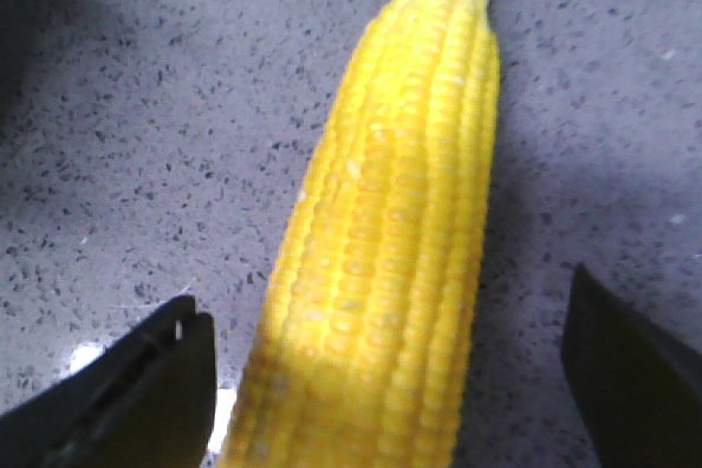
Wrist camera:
> With depth held fixed, what translation aligns the gripper with the yellow corn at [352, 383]?
Roughly 0.007 metres left and 0.010 metres down.
